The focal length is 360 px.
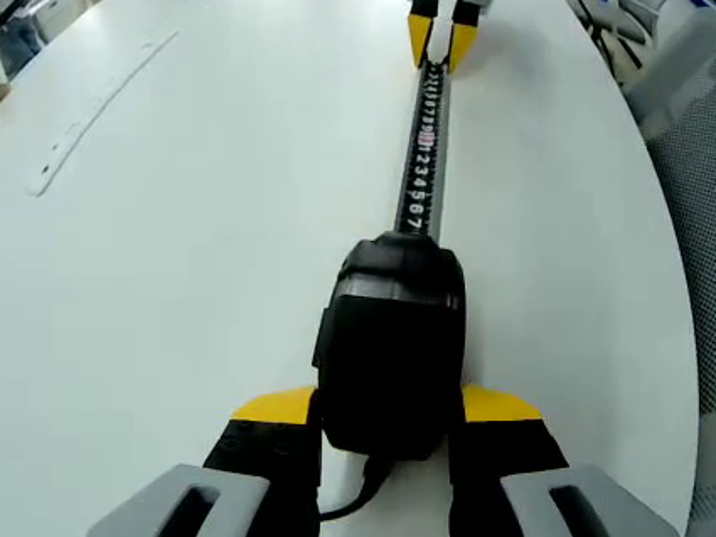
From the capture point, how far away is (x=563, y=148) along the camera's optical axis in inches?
9.66

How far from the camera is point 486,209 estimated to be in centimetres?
22.4

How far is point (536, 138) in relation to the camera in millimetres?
251

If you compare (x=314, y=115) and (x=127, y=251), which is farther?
(x=314, y=115)

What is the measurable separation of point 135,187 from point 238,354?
176 millimetres

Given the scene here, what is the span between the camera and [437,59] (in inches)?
11.99

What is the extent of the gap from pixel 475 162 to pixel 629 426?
0.215 meters

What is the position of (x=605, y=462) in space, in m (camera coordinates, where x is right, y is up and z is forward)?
(0.138, -0.121, 0.148)

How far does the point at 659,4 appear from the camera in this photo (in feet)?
3.092

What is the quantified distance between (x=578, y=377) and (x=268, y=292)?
19.0cm

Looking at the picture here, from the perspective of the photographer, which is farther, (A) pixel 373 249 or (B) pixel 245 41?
(B) pixel 245 41

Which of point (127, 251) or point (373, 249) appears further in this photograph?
point (127, 251)

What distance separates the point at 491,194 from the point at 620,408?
0.557ft

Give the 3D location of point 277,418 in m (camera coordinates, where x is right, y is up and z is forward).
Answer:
(-0.024, -0.043, 0.095)

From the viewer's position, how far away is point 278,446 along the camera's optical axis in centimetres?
8.2

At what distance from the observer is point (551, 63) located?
306 mm

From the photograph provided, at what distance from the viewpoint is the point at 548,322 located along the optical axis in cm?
18.8

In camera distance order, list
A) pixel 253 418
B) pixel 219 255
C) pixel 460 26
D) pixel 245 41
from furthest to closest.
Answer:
pixel 245 41
pixel 460 26
pixel 219 255
pixel 253 418

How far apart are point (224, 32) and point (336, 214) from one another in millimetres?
349

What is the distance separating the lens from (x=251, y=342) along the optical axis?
195mm

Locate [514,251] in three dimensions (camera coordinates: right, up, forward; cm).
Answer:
(9.9, 0.9, 20.9)

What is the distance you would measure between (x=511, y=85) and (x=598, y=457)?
321mm

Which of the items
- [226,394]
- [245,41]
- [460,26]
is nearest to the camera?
[226,394]
